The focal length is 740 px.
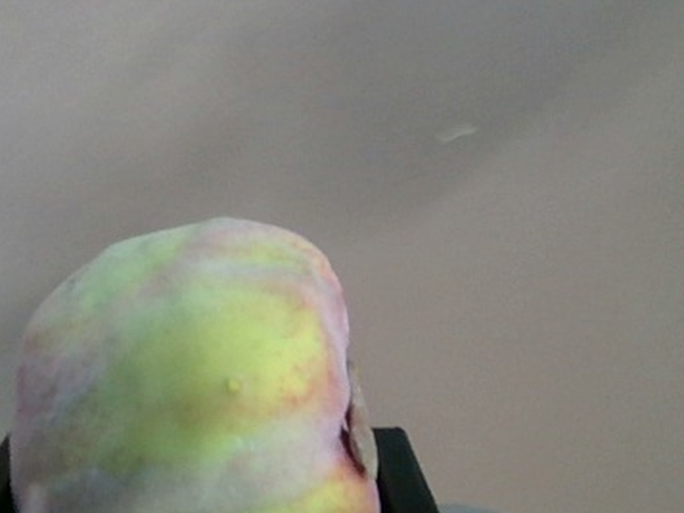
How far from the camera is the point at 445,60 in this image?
0.891 ft

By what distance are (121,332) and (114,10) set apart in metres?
0.163

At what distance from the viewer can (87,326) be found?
112 millimetres

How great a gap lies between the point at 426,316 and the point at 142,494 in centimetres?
21.0

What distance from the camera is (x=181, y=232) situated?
0.412ft

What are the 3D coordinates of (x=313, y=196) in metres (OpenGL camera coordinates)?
(-0.011, 0.023, -0.274)

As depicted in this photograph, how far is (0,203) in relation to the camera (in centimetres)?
24.2

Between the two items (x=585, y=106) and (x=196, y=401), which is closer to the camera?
(x=196, y=401)

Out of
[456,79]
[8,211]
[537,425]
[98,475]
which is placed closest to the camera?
[98,475]

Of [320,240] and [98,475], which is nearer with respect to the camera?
[98,475]

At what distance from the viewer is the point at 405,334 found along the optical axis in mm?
304

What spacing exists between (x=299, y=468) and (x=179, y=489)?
0.69 inches

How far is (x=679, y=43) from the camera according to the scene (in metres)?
0.295

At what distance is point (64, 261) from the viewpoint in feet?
0.832

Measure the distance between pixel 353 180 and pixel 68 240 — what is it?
105 mm

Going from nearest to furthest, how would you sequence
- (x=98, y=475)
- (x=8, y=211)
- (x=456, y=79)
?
(x=98, y=475), (x=8, y=211), (x=456, y=79)

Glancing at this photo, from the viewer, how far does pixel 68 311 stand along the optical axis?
117mm

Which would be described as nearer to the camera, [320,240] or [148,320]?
[148,320]

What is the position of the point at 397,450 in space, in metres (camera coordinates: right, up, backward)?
(0.010, -0.037, -0.147)

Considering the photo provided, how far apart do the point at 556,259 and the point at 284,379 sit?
8.78 inches

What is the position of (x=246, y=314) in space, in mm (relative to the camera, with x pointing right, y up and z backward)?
(-14, -9, -111)

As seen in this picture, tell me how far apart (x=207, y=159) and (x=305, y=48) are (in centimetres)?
5.2

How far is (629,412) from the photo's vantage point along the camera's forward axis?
1.139 feet
